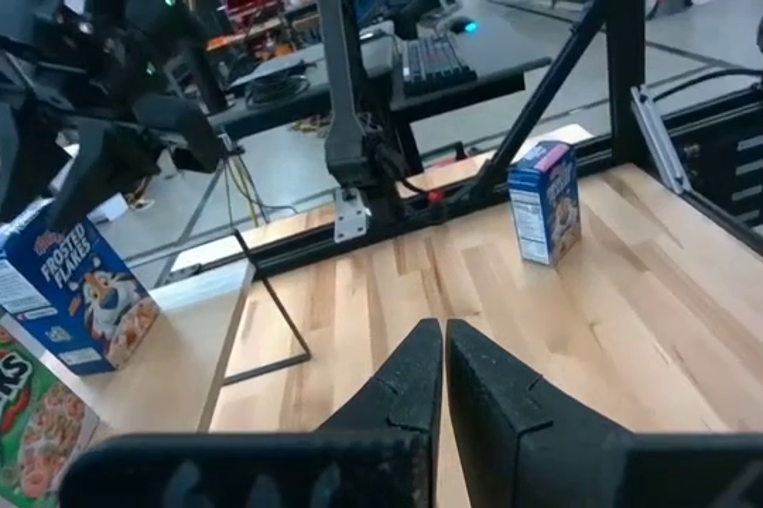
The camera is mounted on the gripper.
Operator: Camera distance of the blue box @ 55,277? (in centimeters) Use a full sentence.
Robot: The distance between the lens and the blue box @ 55,277 is 32.2 centimeters.
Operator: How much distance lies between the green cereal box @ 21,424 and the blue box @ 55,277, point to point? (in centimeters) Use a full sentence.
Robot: Taking depth into account, the green cereal box @ 21,424 and the blue box @ 55,277 are 10.5 centimeters apart.
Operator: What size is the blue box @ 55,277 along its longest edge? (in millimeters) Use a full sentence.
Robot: Measured along its longest side, the blue box @ 55,277 is about 125 millimeters.
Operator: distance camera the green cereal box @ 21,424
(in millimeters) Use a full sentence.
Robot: Along the camera's viewing axis, the green cereal box @ 21,424 is 262 millimeters out.
